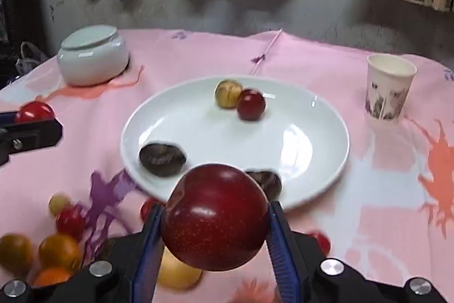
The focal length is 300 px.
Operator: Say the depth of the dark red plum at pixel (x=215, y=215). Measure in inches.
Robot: Estimated at 3.7 in.
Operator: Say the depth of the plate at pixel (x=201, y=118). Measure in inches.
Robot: Estimated at 15.8 in.
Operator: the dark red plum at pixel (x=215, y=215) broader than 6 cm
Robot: No
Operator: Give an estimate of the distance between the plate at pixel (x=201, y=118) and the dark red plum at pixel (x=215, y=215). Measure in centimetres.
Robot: About 31.0 cm.
